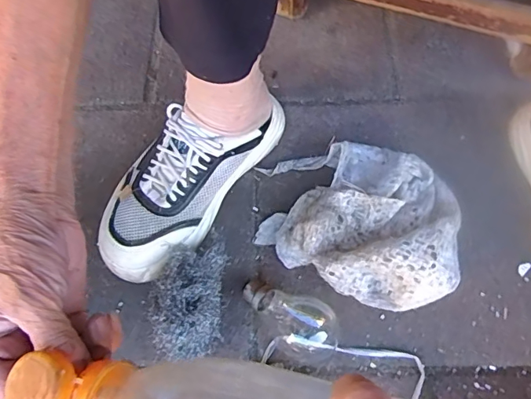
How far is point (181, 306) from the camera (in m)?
0.407
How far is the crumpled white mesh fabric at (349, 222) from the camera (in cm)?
46.5
